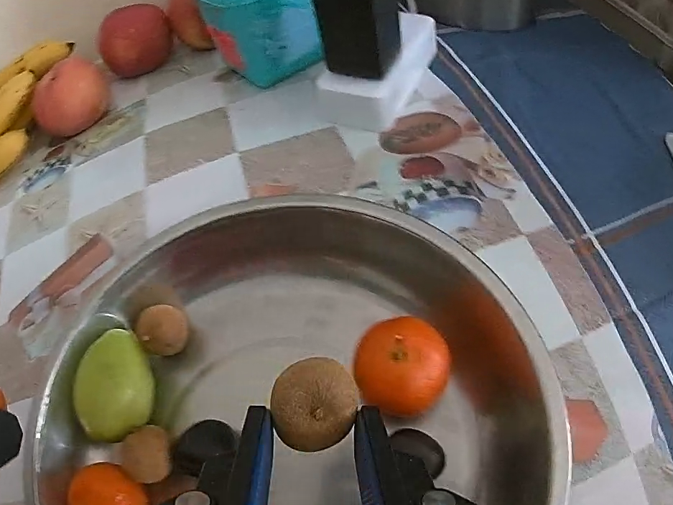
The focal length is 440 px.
Tell me which of the teal box and the green mango at (113, 391) sits nearer to the lens.
Answer: the green mango
Does the small brown round fruit at (316, 397) surpass 0.011 m in width? (yes/no)
Answer: yes
How far from the camera would you say the small brown round fruit at (316, 397) is? Answer in metres. No need to be exact.
Answer: around 0.12 m
